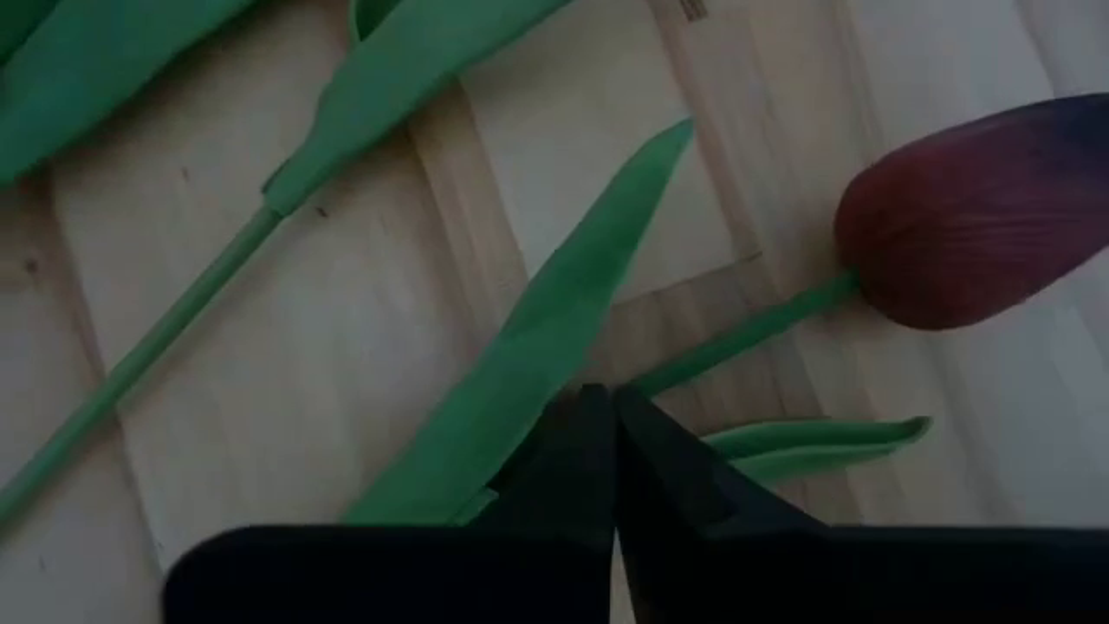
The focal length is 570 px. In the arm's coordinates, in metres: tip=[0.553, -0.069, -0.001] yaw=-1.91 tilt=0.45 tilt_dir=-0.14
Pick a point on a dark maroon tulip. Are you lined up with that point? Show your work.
Dark maroon tulip: at (971, 208)
Where the gripper would land: (614, 410)
Error right in the picture ≈ 0.052 m
Error up in the picture ≈ 0.032 m
Picture right, in the arm's axes = (cos(yaw), sin(yaw)) = (cos(-1.91), sin(-1.91)) = (-0.333, -0.943)
Picture up, in the arm's axes = (-sin(yaw), cos(yaw)) = (0.943, -0.333)
Move = error right × picture right + error up × picture up = 0.052 × (-0.333, -0.943) + 0.032 × (0.943, -0.333) = (0.013, -0.060) m
New position = tip + move = (0.553, -0.069) + (0.013, -0.060) = (0.566, -0.129) m
Distance to move = √(0.013² + (-0.060)²) = 0.061 m
Lined up (within 0.02 m)? 0.061 ≥ 0.02, so no
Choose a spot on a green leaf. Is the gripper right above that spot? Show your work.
Green leaf: at (522, 371)
Where the gripper would land: (614, 410)
Error right in the picture ≈ -0.018 m
Error up in the picture ≈ 0.008 m
Picture right, in the arm's axes = (cos(yaw), sin(yaw)) = (cos(-1.91), sin(-1.91)) = (-0.333, -0.943)
Picture up, in the arm's axes = (-sin(yaw), cos(yaw)) = (0.943, -0.333)
Move = error right × picture right + error up × picture up = -0.018 × (-0.333, -0.943) + 0.008 × (0.943, -0.333) = (0.014, 0.014) m
New position = tip + move = (0.553, -0.069) + (0.014, 0.014) = (0.567, -0.055) m
Distance to move = √(0.014² + 0.014²) = 0.01980 m
Lined up (within 0.02 m)? 0.01980 < 0.02, so yes
